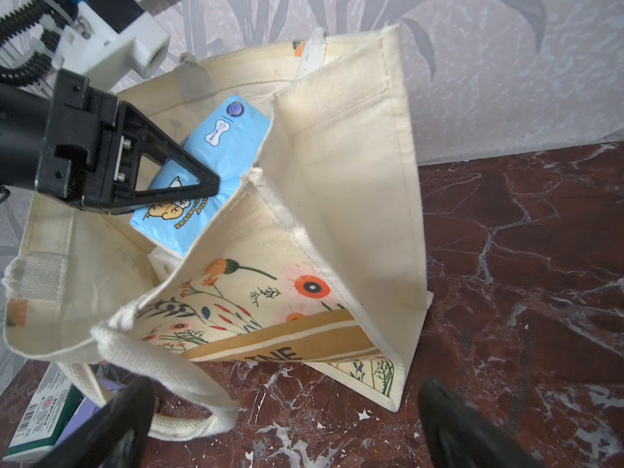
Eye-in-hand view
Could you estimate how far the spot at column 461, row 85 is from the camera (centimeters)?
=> approx. 44.8 centimeters
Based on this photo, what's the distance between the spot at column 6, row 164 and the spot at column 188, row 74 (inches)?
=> approx. 7.1 inches
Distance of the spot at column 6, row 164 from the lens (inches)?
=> approx. 5.3 inches
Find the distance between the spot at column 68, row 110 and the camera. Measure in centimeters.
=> approx. 13.5 centimeters
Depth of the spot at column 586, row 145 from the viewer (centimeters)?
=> approx. 44.0 centimeters
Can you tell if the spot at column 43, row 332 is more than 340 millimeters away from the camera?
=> no
